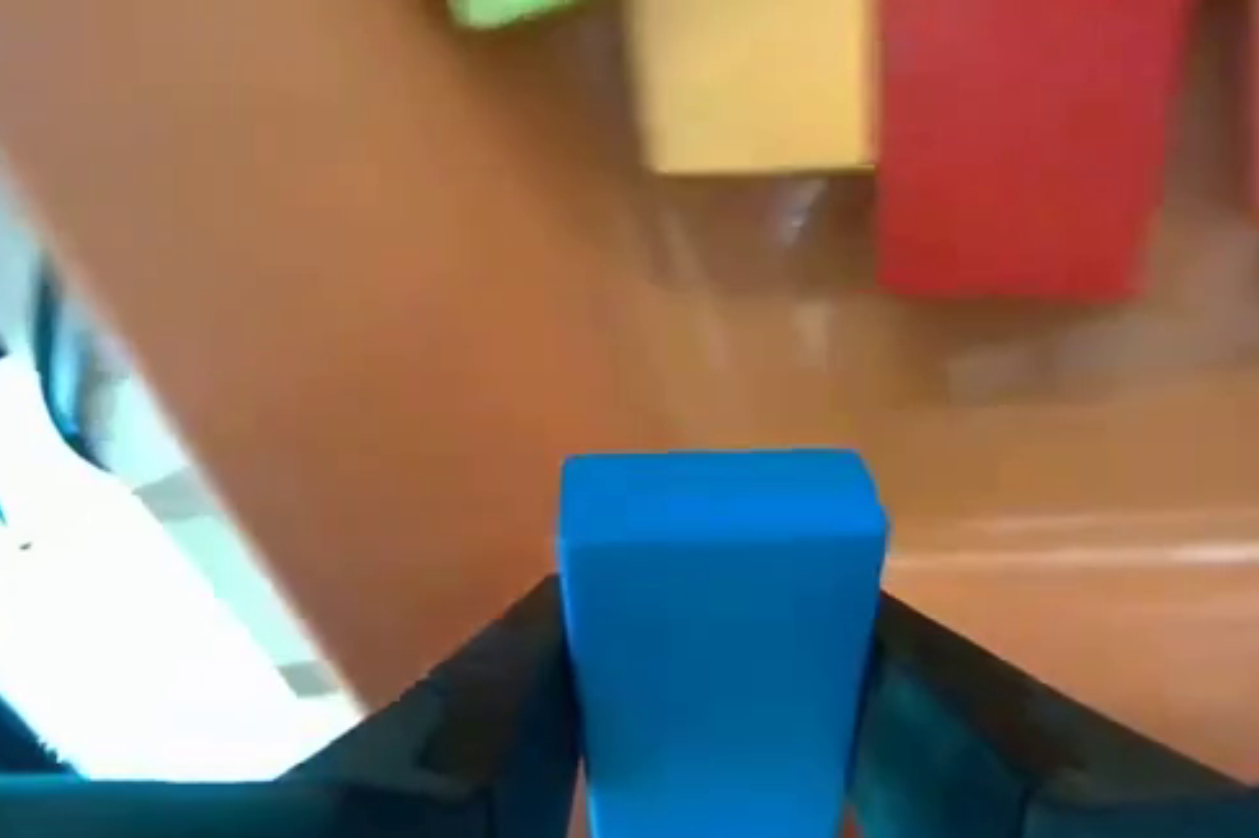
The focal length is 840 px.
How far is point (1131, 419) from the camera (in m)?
0.126
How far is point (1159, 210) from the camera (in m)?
0.109
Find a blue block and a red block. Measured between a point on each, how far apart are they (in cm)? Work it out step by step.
Blue block: pixel (721, 542), depth ≈ 7.8 cm
Red block: pixel (1025, 81), depth ≈ 8.7 cm
Offset across the image ≈ 5.8 cm
Depth offset = 8.7 - 7.8 = 0.9 cm
Straight-line distance = √(offset across the image² + depth offset²) = √(5.8² + 0.9²) = 5.9 cm
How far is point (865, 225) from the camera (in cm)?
12.6
